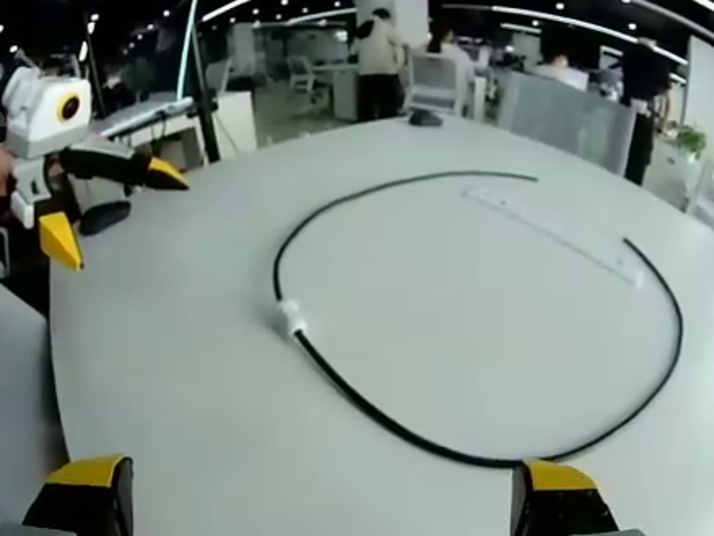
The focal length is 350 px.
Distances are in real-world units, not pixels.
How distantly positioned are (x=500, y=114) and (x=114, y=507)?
4.106ft

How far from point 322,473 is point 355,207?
35.7 cm

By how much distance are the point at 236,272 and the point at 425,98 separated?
2812 millimetres

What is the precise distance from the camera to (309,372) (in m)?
0.247

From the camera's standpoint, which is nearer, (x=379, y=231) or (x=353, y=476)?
(x=353, y=476)

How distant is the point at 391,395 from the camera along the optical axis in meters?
0.232

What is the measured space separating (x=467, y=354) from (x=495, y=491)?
114 millimetres

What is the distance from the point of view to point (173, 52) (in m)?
0.552

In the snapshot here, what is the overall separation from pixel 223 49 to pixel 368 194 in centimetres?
525.1

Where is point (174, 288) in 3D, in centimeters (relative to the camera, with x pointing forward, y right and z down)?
(32.7, -19.1, 1.9)

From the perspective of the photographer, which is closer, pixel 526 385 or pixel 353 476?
pixel 353 476

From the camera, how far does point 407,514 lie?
16.1 centimetres

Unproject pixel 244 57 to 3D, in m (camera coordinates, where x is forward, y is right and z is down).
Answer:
(4.376, -1.574, -3.284)

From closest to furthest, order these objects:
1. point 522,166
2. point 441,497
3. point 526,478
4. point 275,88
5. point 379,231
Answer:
1. point 526,478
2. point 441,497
3. point 379,231
4. point 522,166
5. point 275,88

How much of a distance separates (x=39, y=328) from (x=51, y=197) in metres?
0.207

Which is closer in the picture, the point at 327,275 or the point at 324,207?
the point at 327,275

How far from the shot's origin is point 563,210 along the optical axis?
0.500 m

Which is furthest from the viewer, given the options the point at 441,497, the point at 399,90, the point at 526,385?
the point at 399,90

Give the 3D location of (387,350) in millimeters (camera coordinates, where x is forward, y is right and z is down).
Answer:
(266, 25, 64)

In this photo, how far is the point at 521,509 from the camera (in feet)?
0.246

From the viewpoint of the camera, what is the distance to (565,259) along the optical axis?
0.381m

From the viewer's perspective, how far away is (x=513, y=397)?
22.8 cm

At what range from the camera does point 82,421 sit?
0.188 meters
